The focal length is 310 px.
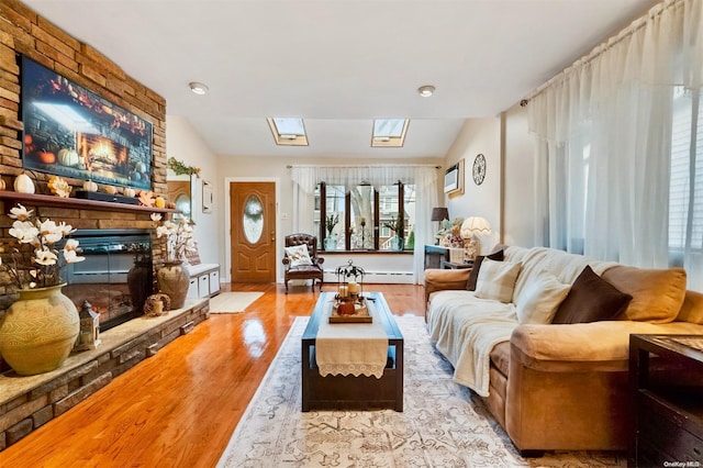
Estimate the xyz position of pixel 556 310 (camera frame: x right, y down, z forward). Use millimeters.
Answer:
(1206, 450, 1842)

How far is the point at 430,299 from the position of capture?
10.1 ft

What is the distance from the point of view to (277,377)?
2264mm

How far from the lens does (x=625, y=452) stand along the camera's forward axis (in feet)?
4.86

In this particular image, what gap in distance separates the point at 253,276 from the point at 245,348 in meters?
3.40

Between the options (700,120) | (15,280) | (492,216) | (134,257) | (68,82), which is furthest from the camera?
(492,216)

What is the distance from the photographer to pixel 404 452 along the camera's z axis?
1510 millimetres

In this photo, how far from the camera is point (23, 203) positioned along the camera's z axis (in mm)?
1932

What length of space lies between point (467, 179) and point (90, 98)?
442 centimetres

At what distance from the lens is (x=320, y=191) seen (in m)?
6.09

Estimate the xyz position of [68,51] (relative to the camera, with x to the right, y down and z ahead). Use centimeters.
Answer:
(-201, -130, 222)

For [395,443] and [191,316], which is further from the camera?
[191,316]

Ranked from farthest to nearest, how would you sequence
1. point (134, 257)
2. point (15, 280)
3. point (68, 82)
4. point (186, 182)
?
point (186, 182) → point (134, 257) → point (68, 82) → point (15, 280)

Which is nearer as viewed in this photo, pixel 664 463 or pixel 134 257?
pixel 664 463

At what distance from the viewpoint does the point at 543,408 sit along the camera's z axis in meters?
1.44

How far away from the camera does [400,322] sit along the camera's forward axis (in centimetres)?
354

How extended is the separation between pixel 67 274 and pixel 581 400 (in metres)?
3.24

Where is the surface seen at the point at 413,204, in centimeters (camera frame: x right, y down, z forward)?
(120, -56, 605)

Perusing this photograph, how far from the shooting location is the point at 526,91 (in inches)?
117

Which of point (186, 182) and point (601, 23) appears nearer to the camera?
point (601, 23)

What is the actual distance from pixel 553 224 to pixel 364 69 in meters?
2.05

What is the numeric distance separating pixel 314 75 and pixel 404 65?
0.76m

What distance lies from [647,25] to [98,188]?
379cm
